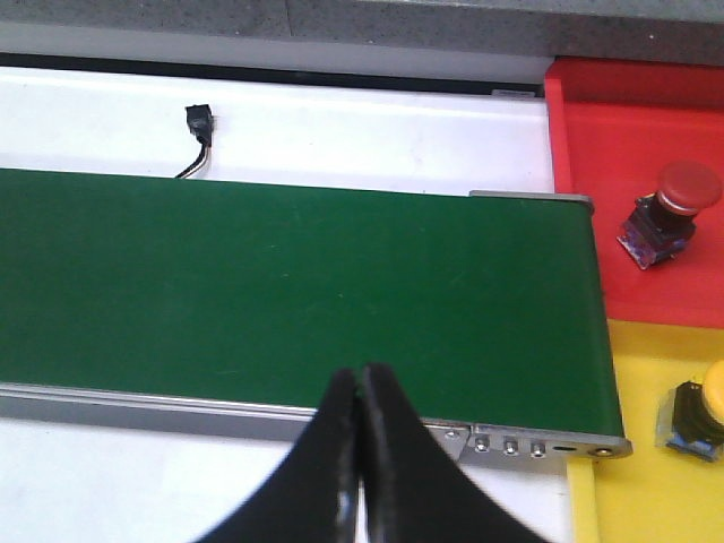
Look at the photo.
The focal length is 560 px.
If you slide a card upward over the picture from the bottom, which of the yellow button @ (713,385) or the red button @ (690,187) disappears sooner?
the yellow button
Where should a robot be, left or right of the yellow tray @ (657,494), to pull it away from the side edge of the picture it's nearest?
left
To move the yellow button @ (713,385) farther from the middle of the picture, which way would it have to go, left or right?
right
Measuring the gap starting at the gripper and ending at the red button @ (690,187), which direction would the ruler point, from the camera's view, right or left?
right
